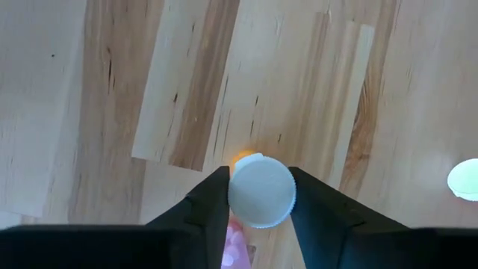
- I'm wondering whether the white cap at (261, 190) is less wide than 0.013 meters. (Y/N)
- N
